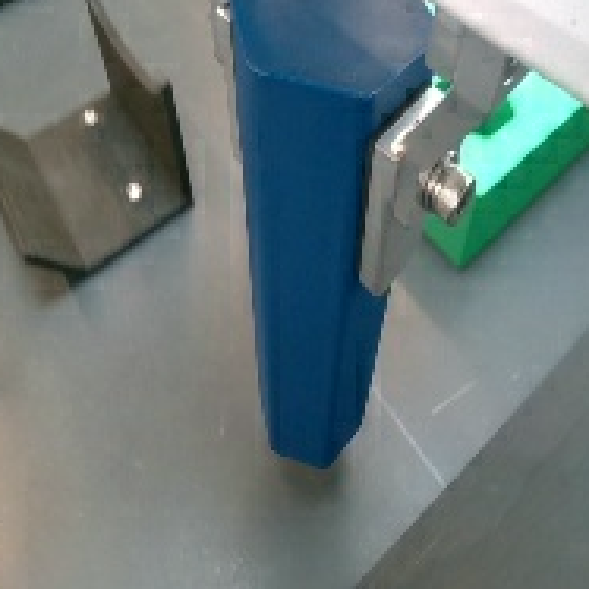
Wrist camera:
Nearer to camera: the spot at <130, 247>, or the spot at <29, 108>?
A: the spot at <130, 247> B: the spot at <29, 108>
A
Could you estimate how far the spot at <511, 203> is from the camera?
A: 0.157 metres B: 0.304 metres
B
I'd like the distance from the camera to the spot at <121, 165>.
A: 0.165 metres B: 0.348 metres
B
